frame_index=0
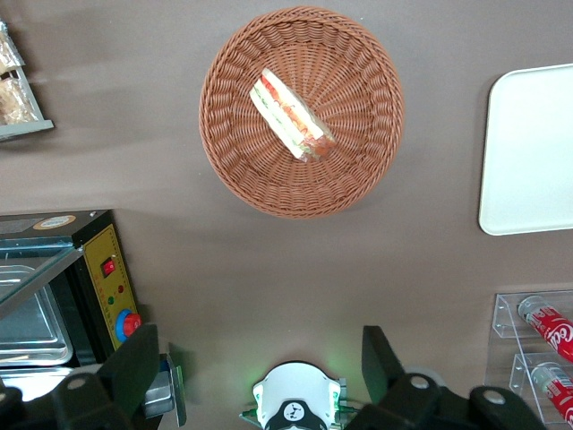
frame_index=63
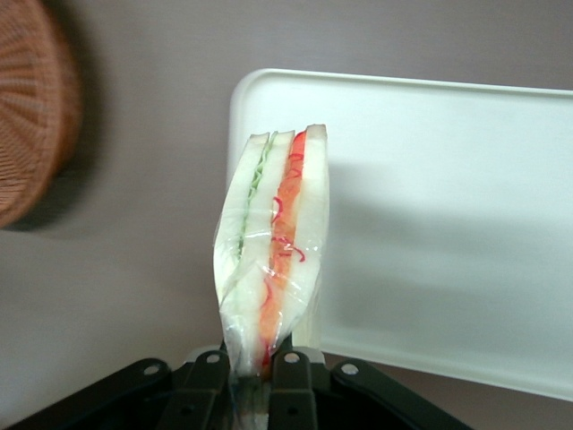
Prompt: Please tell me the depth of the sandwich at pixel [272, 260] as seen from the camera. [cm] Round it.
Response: 13

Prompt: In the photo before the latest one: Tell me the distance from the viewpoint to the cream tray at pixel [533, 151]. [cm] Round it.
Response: 55

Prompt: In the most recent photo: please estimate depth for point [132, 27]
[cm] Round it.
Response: 32

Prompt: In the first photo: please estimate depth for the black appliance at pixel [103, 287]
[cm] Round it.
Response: 57

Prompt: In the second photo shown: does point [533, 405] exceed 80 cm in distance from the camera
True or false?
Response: false

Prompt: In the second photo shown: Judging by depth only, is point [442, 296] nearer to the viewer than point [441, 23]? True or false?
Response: false

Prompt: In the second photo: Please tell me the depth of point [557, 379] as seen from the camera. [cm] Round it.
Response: 32

